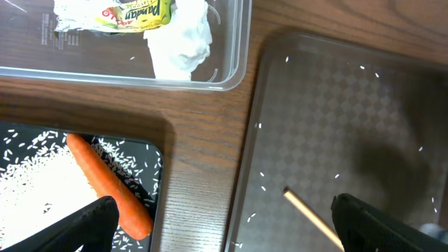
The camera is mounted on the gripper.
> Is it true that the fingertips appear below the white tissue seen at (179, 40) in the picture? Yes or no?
Yes.
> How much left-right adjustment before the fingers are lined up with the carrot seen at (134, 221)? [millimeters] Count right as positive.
-98
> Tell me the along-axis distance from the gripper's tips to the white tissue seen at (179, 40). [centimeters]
19.1
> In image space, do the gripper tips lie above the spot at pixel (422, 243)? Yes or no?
Yes.
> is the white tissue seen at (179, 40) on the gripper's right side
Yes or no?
No.
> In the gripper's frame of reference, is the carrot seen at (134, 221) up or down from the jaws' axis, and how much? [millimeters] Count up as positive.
-129
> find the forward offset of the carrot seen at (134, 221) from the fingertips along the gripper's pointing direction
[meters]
0.104
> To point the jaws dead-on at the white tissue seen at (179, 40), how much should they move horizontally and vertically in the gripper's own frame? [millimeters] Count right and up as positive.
-50, 47
